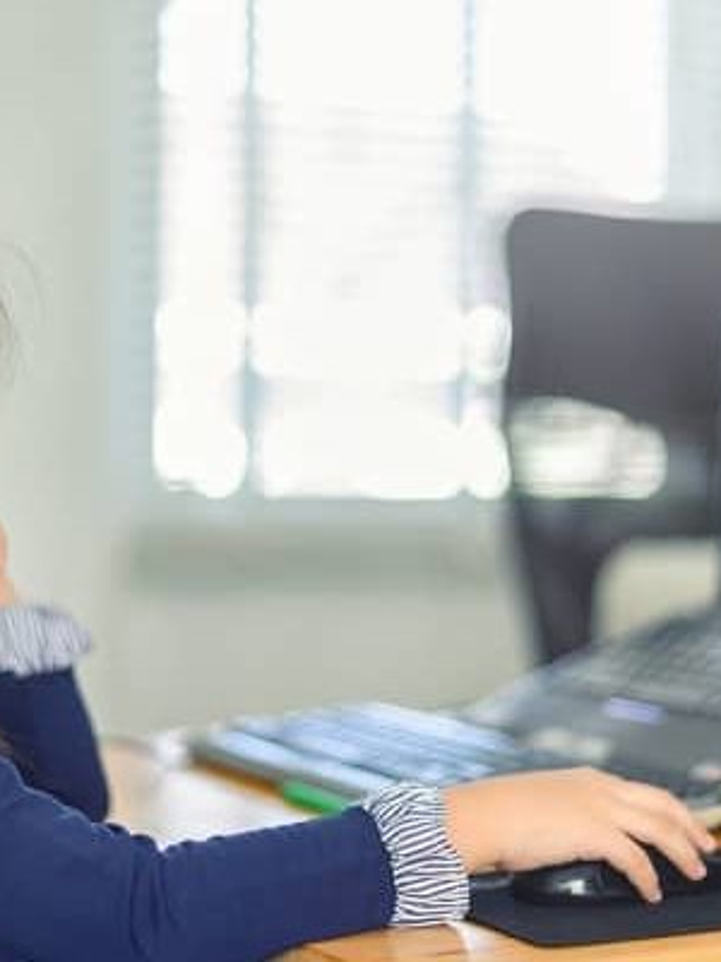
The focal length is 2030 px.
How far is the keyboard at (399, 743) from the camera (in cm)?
139.2
